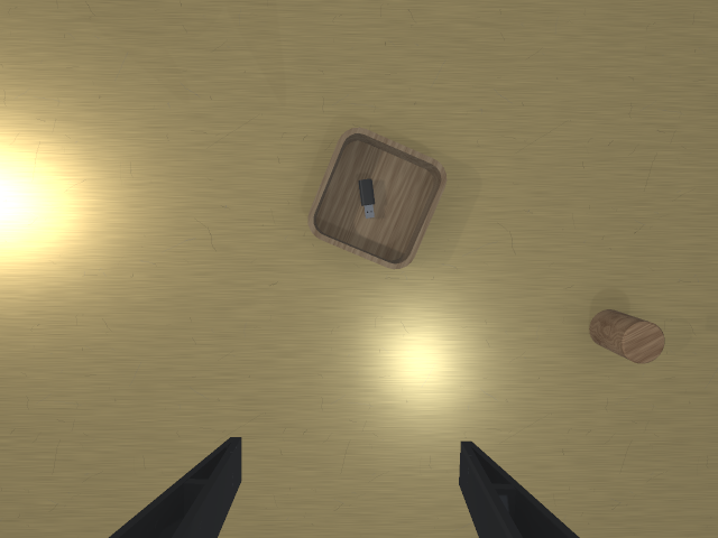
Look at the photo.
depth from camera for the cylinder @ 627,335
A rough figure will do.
14 inches.
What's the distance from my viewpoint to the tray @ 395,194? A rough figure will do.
16 inches.
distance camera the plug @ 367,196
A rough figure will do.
15 inches.
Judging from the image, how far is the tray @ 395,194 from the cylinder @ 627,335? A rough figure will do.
9 inches.
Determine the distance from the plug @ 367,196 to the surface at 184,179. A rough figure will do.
7 inches.
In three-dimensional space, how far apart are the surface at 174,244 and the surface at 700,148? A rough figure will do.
20 inches.
